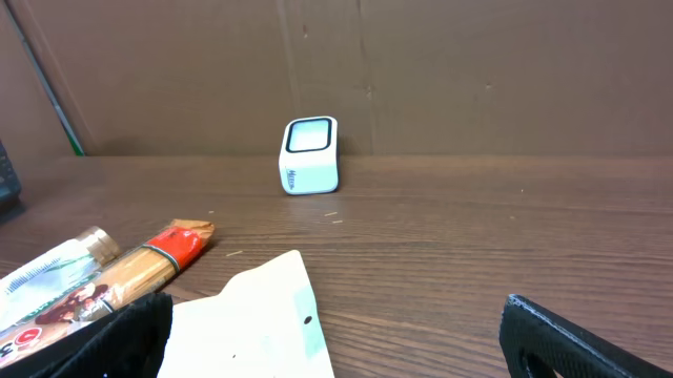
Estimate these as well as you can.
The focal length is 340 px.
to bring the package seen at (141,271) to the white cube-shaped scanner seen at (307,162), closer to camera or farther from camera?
farther
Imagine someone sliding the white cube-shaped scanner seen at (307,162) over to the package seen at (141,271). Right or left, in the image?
left
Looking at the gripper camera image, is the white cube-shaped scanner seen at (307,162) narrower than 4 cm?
no
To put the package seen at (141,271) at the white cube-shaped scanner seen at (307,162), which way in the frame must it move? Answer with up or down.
up
